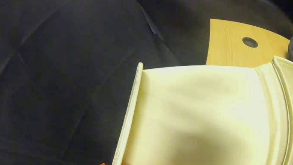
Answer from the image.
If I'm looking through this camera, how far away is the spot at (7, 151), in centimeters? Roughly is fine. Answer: 21 centimeters
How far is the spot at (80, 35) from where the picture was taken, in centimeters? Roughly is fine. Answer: 40 centimeters
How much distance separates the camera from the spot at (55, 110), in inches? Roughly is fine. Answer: 14 inches
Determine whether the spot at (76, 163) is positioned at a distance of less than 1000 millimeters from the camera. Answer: yes
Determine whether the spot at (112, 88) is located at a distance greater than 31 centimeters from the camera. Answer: yes
